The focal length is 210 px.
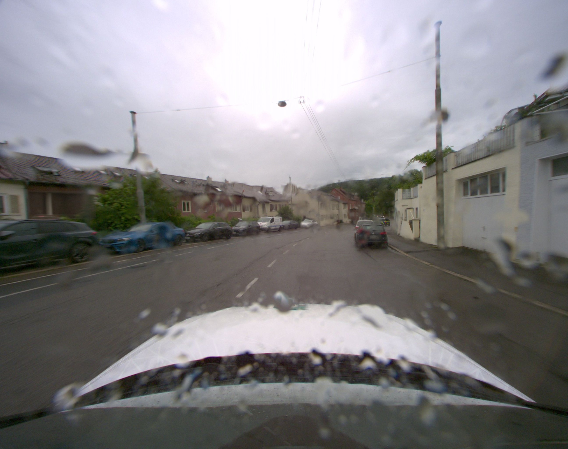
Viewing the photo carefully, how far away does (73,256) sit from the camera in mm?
7622

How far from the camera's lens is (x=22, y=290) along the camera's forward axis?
16.3 feet

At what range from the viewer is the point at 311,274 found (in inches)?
248

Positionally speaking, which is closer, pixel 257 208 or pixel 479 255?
pixel 479 255

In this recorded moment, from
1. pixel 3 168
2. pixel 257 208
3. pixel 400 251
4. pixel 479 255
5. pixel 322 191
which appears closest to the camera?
pixel 479 255

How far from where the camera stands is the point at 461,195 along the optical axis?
980 centimetres

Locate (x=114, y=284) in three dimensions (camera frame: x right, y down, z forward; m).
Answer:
(-4.33, 1.52, 5.29)

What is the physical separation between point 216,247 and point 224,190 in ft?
76.0

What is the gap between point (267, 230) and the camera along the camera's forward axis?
83.8ft

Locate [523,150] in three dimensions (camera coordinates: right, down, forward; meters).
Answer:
(7.14, -2.18, 6.44)

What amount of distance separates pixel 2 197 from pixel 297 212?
42.5 m

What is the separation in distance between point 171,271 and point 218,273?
159 centimetres

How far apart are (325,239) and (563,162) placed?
13352mm

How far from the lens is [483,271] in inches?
242

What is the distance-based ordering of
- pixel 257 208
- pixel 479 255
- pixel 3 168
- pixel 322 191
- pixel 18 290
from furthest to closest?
pixel 322 191, pixel 257 208, pixel 3 168, pixel 479 255, pixel 18 290

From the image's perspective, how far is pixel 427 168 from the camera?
42.1ft

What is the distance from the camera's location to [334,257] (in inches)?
369

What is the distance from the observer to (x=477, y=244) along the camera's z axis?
892cm

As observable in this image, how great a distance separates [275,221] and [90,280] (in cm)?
2187

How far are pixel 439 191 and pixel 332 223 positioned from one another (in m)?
44.8

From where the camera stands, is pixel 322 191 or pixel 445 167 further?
pixel 322 191

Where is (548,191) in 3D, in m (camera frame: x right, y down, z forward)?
(7.40, -0.89, 6.04)

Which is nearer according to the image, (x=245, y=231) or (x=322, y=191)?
(x=245, y=231)
